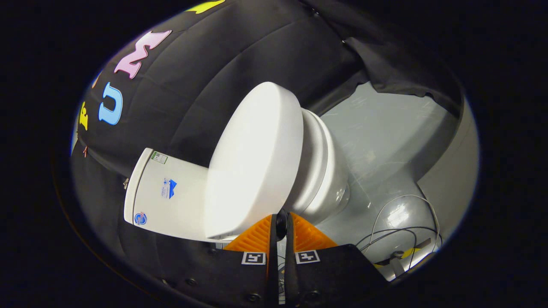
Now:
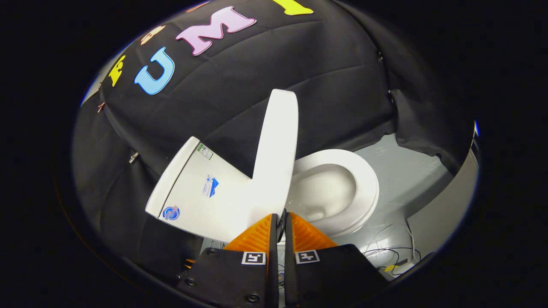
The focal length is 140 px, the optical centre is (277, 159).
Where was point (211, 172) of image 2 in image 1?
[167, 174]
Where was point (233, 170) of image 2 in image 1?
[190, 166]
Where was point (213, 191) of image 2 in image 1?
[172, 192]
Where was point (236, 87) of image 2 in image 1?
[174, 88]
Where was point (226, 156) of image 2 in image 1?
[196, 154]
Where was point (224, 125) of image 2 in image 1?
[180, 126]
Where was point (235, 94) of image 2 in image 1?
[175, 95]
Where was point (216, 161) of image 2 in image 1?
[171, 163]
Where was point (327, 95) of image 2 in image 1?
[266, 60]
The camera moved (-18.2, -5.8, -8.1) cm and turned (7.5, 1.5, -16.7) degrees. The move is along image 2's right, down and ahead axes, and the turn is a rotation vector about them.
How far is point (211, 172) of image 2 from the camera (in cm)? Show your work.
In image 1: (167, 174)
Lens distortion: too large to triangulate
Depth by eye ≈ 46.2 cm
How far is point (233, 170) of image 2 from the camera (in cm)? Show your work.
In image 1: (190, 166)
Lens distortion: too large to triangulate
Depth by eye ≈ 56.3 cm
